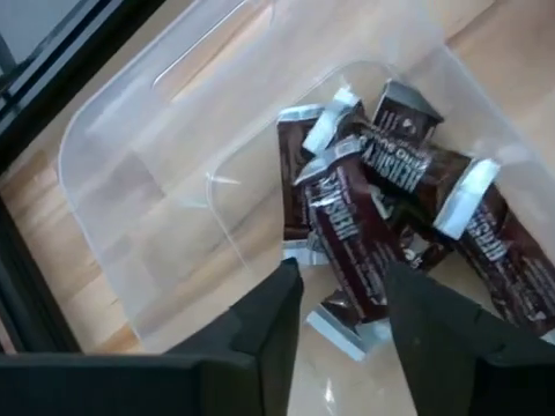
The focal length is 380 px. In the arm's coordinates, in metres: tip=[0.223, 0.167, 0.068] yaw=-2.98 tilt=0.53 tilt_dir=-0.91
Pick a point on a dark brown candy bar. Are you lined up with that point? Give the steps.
Dark brown candy bar: at (356, 237)
Going straight down, the gripper lands at: (364, 270)
Offset right in the image ≈ -0.003 m
Offset up in the image ≈ 0.014 m
Image right, in the arm's axes = (cos(yaw), sin(yaw)) = (cos(-2.98), sin(-2.98)) = (-0.987, -0.161)
Image up, in the arm's axes = (-sin(yaw), cos(yaw)) = (0.161, -0.987)
Move = offset right × image right + offset up × image up = -0.003 × (-0.987, -0.161) + 0.014 × (0.161, -0.987) = (0.005, -0.013) m
New position = tip + move = (0.223, 0.167) + (0.005, -0.013) = (0.228, 0.154) m
Length of the move = √(0.005² + (-0.013)²) = 0.014 m
Lined up (within 0.02 m)? 0.014 < 0.02, so yes
